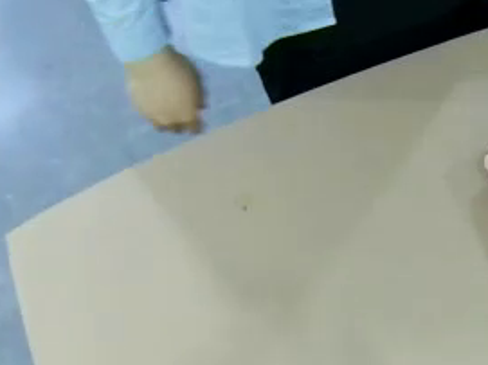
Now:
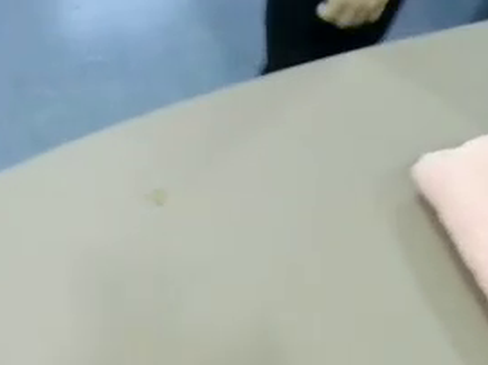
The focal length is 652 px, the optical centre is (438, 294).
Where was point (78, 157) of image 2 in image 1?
[164, 170]
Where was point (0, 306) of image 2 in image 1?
[96, 312]
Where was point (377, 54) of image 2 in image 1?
[447, 51]
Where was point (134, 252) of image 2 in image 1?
[221, 255]
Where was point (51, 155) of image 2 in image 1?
[138, 170]
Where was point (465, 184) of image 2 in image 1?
out of view
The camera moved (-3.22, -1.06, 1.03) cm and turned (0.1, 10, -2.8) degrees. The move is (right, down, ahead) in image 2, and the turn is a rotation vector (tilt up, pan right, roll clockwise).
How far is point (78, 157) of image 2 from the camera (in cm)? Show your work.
Same point in image 1: (164, 170)
Lens distortion: too large to triangulate
Depth ≈ 56.6 cm
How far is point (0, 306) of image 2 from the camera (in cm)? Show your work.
Same point in image 1: (96, 312)
Lens distortion: too large to triangulate
Depth ≈ 49.1 cm
